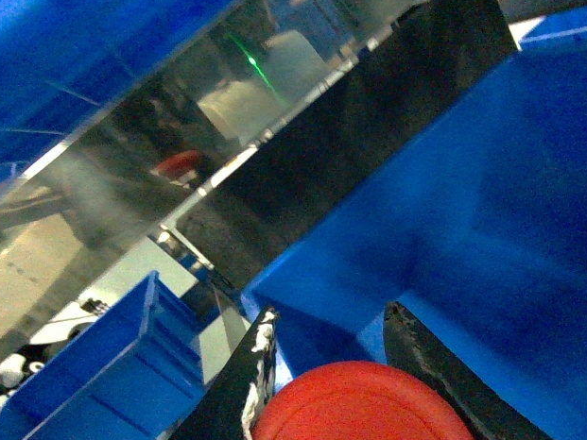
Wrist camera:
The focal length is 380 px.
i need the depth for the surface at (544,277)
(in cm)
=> About 43.1 cm.
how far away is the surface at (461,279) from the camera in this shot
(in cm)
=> Depth: 49.3 cm.
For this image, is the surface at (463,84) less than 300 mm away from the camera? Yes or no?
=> No
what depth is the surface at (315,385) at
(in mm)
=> The depth is 69 mm.
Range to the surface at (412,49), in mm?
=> The depth is 449 mm.
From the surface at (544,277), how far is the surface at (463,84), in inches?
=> 9.9 in or so.
